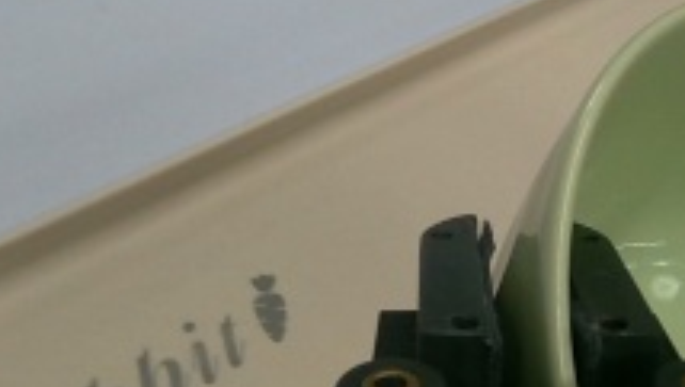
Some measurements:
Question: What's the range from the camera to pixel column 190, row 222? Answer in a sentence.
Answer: The distance between the lens and pixel column 190, row 222 is 200 mm.

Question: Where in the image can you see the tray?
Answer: column 84, row 318

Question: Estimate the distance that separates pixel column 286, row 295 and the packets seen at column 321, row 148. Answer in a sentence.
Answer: I can't spot any packets.

